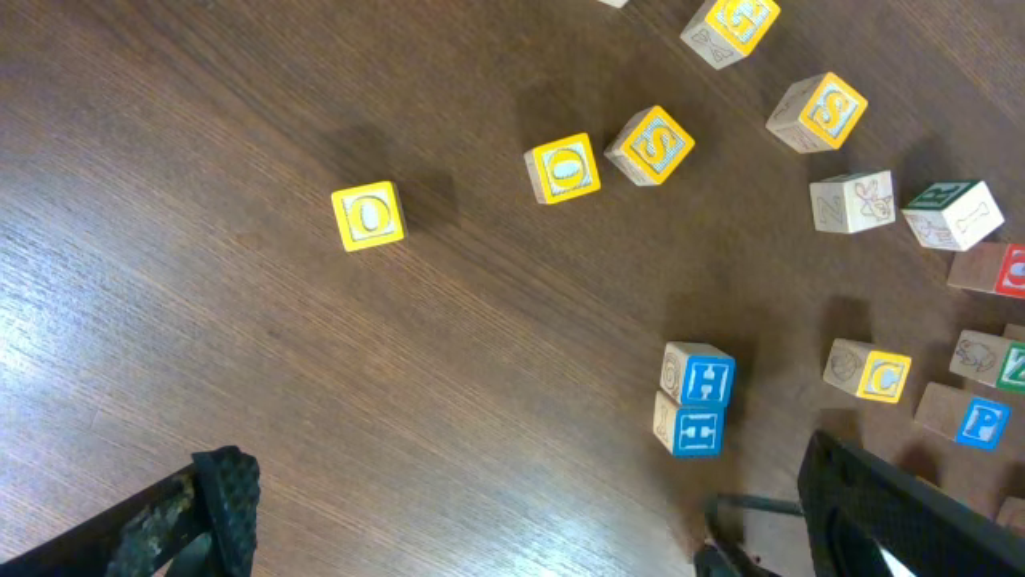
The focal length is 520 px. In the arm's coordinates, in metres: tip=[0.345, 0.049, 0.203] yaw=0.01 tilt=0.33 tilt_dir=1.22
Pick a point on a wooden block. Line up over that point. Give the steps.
Wooden block: at (952, 213)
Going straight down, the gripper lands at: (468, 294)
Offset right in the picture ~ 0.281 m
Offset up in the picture ~ 0.049 m
Picture right, in the arm's axes = (cos(yaw), sin(yaw)) = (cos(0.01), sin(0.01)) = (1.000, 0.010)
Picture up, in the arm's axes = (-sin(yaw), cos(yaw)) = (-0.010, 1.000)
Move = offset right * picture right + offset up * picture up = 0.281 * (1.000, 0.010) + 0.049 * (-0.010, 1.000) = (0.281, 0.052) m
New position = tip + move = (0.345, 0.049) + (0.281, 0.052) = (0.626, 0.101) m
Length of the move = sqrt(0.281**2 + 0.052**2) = 0.286 m
Lined up to begin with (within 0.02 m)? 0.286 >= 0.02, so no
